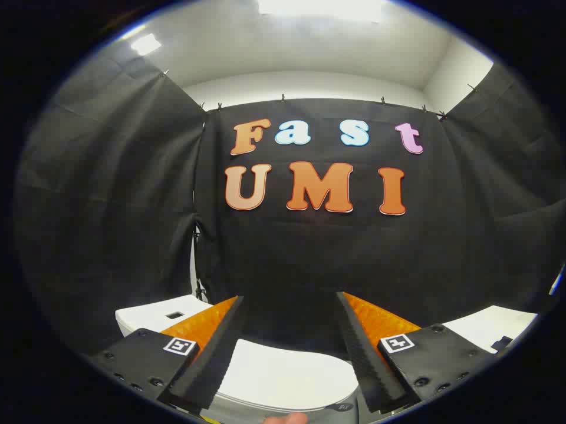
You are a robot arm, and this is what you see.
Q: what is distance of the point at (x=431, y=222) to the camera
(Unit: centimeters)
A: 97.6 centimeters from the camera.
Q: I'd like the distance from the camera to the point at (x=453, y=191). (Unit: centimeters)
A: It's 95.1 centimeters away.
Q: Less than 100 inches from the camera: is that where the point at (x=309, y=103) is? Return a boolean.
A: True
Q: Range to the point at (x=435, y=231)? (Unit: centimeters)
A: Close to 95.7 centimeters.
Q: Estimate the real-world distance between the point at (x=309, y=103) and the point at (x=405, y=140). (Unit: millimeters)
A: Just about 841 millimeters.
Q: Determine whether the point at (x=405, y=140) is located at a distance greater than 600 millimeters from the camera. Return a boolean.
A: True
